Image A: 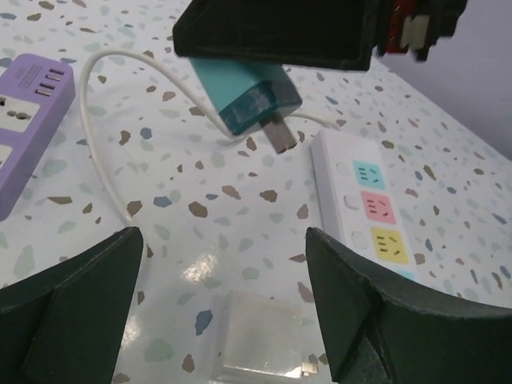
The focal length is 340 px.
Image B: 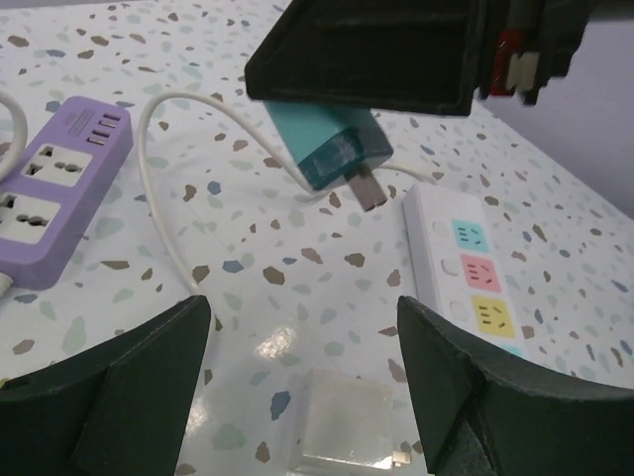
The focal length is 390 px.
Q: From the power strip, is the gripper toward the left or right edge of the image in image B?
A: right
